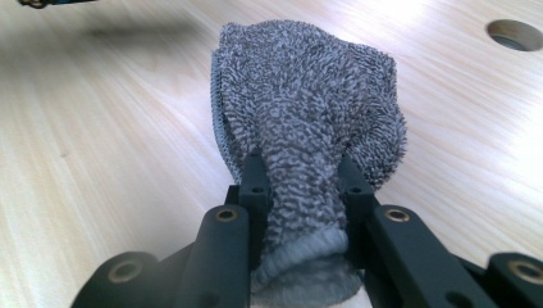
Prompt: Check whether the distance from the camera to pixel (370, 98) exceeds 7cm.
Response: Yes.

Prompt: Estimate how far from the lens the table at (96, 159) is. No need to be exact.
Response: 19cm or so.

Prompt: How far do you reckon the table at (96, 159) is from pixel (16, 23)? No need to be exact.
Response: roughly 21cm

